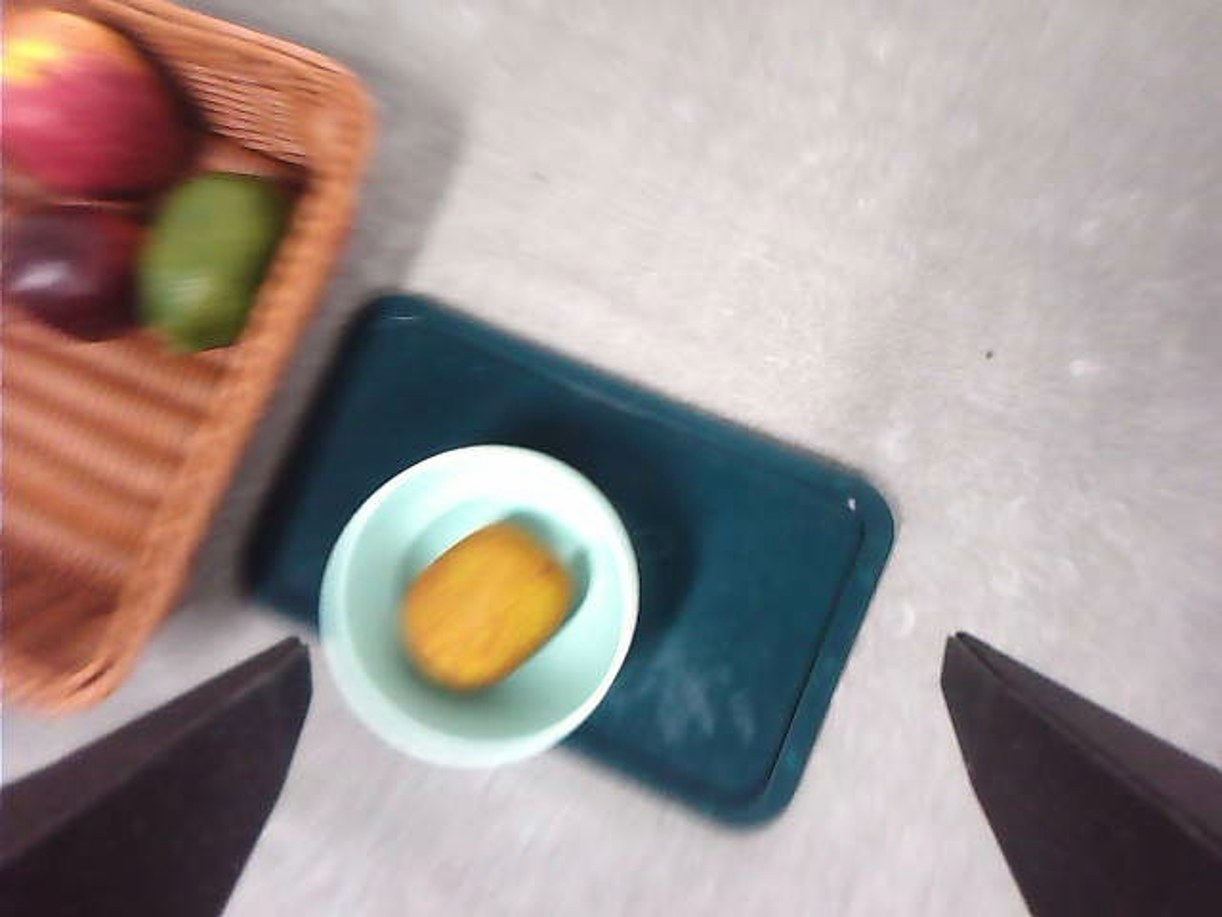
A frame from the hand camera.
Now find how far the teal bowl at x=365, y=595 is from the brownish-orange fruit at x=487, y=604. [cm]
5.0 cm.

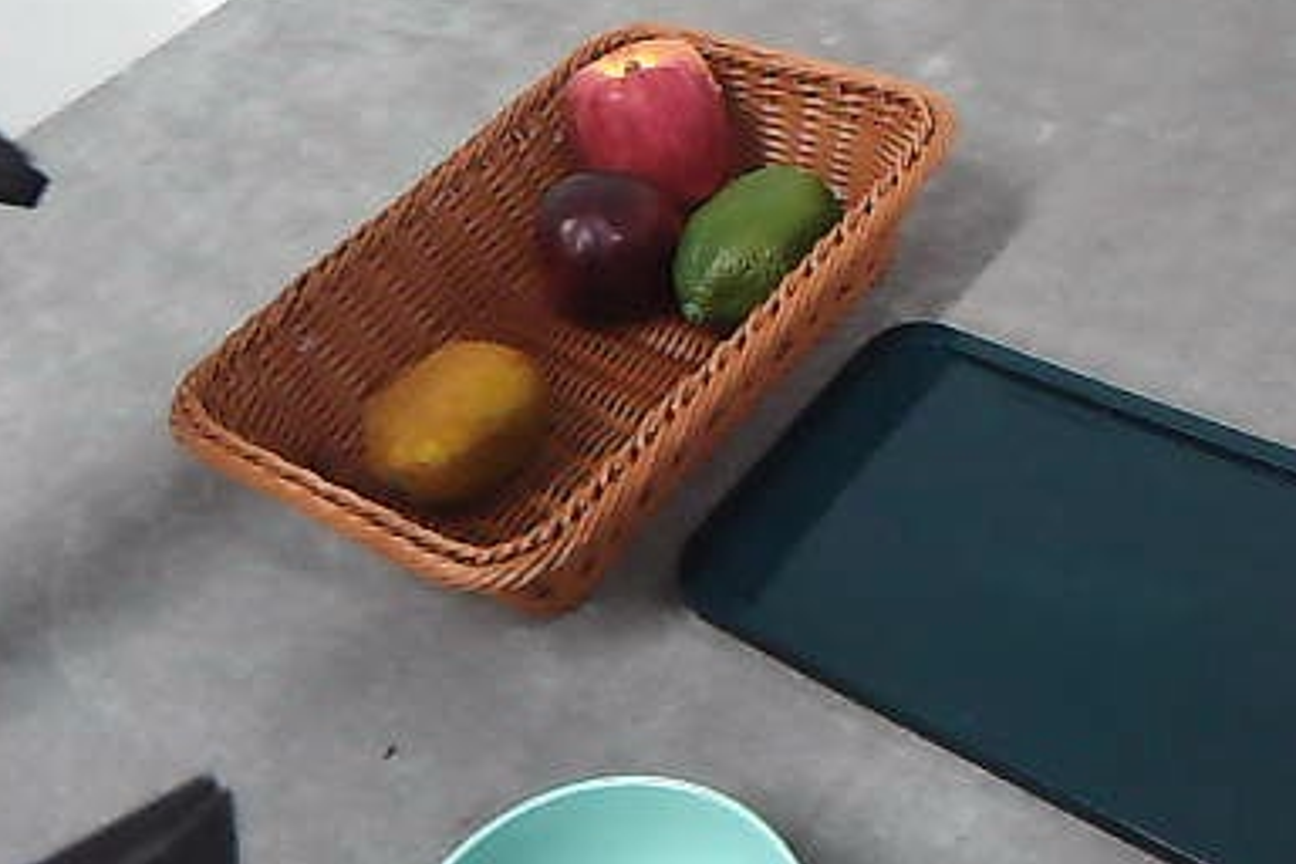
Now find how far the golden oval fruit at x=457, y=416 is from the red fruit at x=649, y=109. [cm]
16.7 cm.

